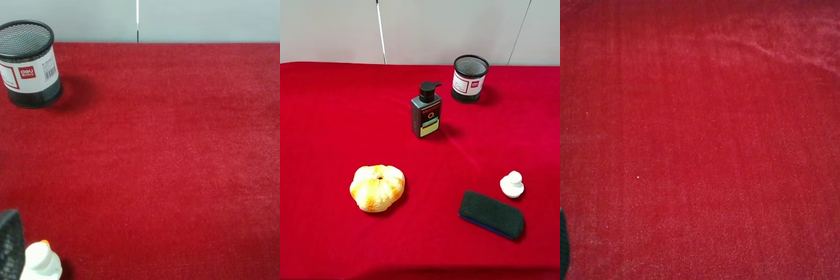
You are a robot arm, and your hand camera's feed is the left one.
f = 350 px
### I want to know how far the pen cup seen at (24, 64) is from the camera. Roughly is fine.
19 inches

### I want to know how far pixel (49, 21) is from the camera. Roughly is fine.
26 inches

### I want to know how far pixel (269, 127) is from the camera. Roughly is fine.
20 inches

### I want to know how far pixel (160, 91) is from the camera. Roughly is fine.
23 inches

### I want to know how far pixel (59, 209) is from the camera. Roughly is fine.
17 inches

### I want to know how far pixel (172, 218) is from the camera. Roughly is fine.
16 inches

